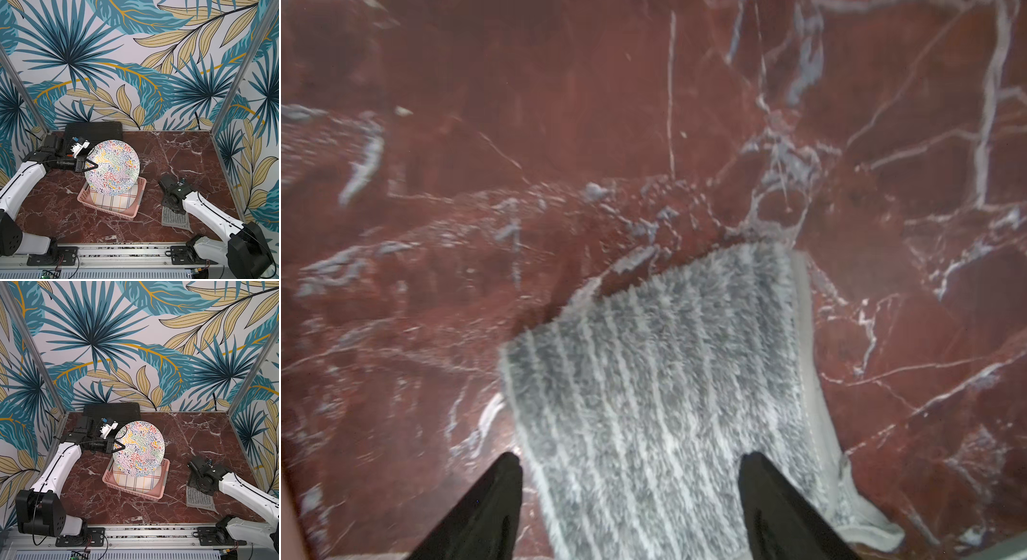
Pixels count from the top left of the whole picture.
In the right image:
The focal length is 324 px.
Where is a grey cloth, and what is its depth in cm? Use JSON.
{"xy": [656, 389], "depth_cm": 13.6}
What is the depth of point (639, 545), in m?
0.139
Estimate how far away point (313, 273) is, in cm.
14.5
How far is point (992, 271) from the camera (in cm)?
14.5
